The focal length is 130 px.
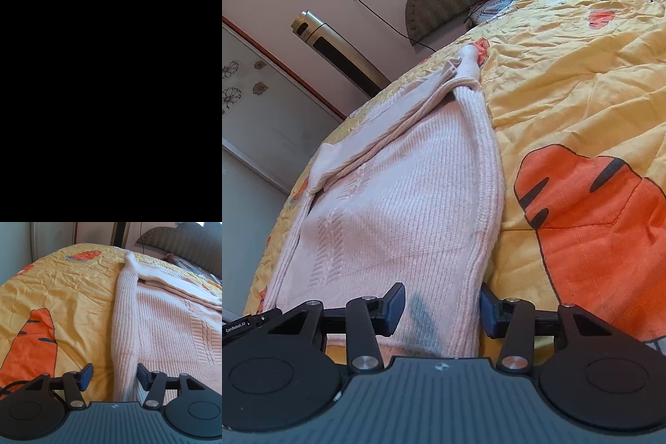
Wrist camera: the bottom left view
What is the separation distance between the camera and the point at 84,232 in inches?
45.57

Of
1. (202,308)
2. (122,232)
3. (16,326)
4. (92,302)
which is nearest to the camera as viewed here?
(16,326)

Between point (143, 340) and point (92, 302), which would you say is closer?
point (143, 340)

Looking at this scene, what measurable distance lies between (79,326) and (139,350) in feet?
0.321

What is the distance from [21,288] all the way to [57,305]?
13.2cm

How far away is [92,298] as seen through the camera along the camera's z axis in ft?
0.832

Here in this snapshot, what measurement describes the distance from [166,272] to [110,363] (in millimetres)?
472

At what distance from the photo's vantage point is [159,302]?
0.257 meters

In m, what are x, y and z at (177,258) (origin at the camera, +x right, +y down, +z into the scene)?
(0.684, -0.789, 1.043)

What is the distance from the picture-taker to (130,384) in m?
0.131

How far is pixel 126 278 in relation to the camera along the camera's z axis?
291mm

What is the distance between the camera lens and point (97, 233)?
1164 mm

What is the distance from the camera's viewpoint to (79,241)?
1.252m

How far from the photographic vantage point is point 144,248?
4.005ft

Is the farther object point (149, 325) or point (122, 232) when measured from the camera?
point (122, 232)

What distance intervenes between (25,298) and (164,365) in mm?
292

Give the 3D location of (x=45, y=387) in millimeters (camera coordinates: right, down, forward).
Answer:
(-45, 36, 73)

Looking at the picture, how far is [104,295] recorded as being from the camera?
268mm

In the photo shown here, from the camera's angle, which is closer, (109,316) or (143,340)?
(143,340)

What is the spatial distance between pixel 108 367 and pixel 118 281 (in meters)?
0.208

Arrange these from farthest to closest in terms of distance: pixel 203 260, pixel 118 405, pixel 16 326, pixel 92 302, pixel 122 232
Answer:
pixel 203 260
pixel 122 232
pixel 92 302
pixel 16 326
pixel 118 405

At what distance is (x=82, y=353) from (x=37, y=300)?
15.7cm

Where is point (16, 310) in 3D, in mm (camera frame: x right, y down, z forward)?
(-185, -44, 198)
